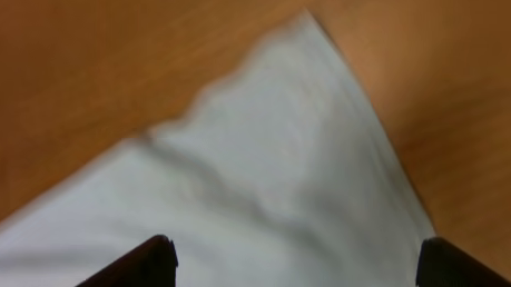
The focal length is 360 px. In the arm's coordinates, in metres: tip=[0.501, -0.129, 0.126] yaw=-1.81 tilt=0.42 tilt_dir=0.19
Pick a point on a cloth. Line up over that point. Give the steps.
Cloth: pixel (266, 179)
Going straight down, the gripper lands at: (336, 169)
Offset right in the picture ≈ -0.044 m
Offset up in the picture ≈ -0.008 m
Picture right, in the arm's axes = (cos(yaw), sin(yaw)) = (cos(-1.81), sin(-1.81)) = (-0.237, -0.972)
Picture up, in the arm's axes = (-sin(yaw), cos(yaw)) = (0.972, -0.237)
Move = offset right · picture right + offset up · picture up = -0.044 · (-0.237, -0.972) + (-0.008) · (0.972, -0.237) = (0.003, 0.045) m
Goal = tip + move = (0.501, -0.129) + (0.003, 0.045) = (0.504, -0.084) m
Length of the move = √(0.003² + 0.045²) = 0.045 m
Already lined up (within 0.02 m)? 0.045 ≥ 0.02, so no
